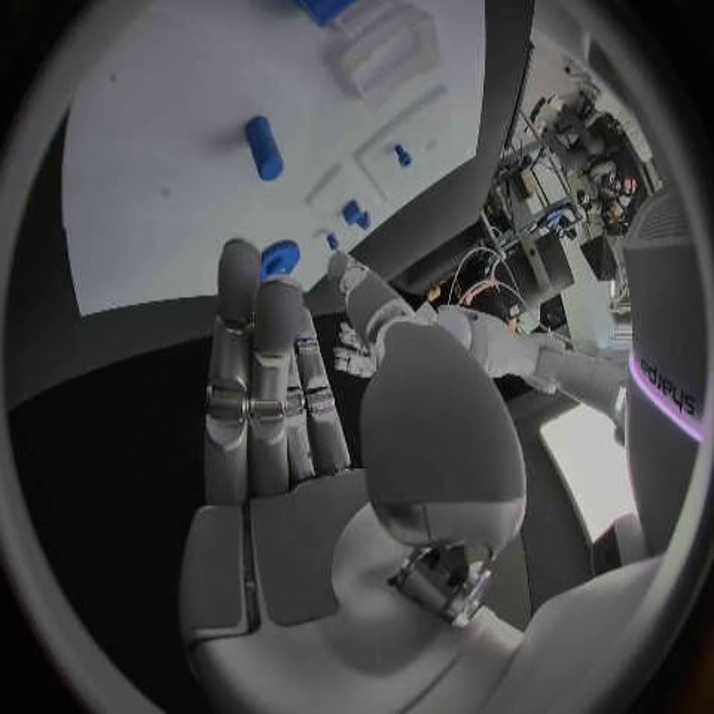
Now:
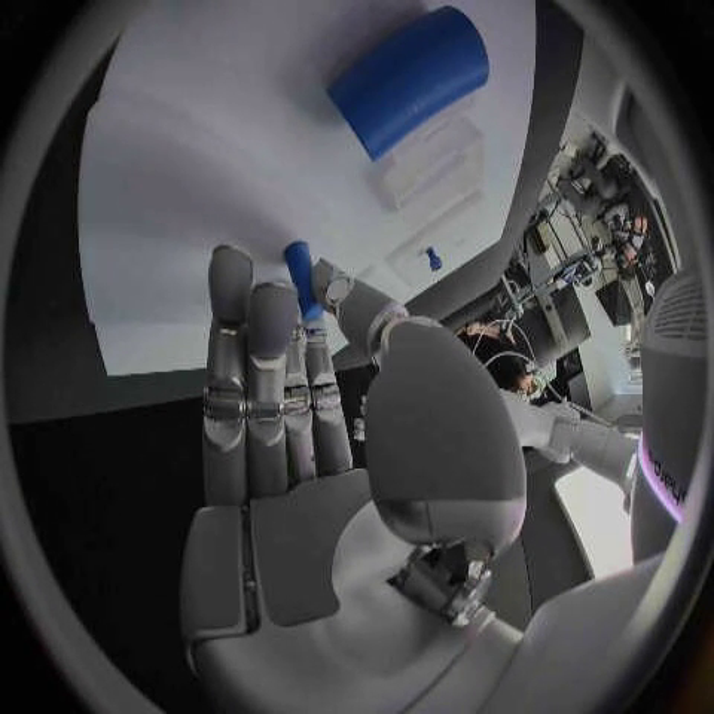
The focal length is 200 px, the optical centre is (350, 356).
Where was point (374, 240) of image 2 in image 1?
[338, 130]
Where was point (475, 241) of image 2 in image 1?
[447, 150]
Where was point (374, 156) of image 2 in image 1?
[321, 21]
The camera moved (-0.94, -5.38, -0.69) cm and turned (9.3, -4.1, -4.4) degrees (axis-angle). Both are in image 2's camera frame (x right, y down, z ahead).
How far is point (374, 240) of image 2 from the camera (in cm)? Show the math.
Same point in image 1: (338, 130)
Lens distortion: too large to triangulate
Estimated depth ~ 16.3 cm
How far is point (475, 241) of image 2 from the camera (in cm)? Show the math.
Same point in image 1: (447, 150)
Lens distortion: too large to triangulate
Estimated depth ~ 22.9 cm
